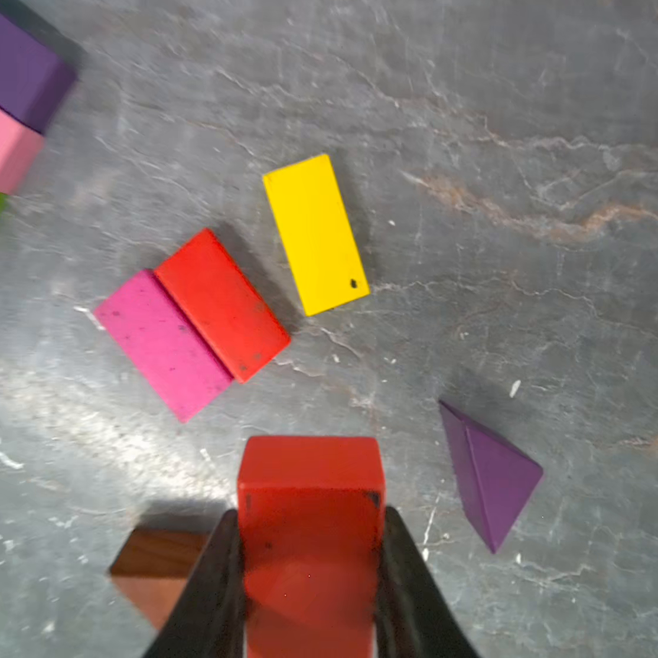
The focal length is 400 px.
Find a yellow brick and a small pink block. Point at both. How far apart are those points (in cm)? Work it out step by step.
Yellow brick: at (302, 189), depth ≈ 17.1 cm
Small pink block: at (140, 314), depth ≈ 17.1 cm
Offset in the image plane ≈ 8.6 cm
Depth offset = 17.1 − 17.1 = 0.0 cm
Total distance = √(offset in the image plane² + depth offset²) = √(8.6² + 0.0²) = 8.6 cm
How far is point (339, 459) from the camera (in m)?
0.09
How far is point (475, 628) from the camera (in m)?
0.20
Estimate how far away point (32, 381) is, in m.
0.18
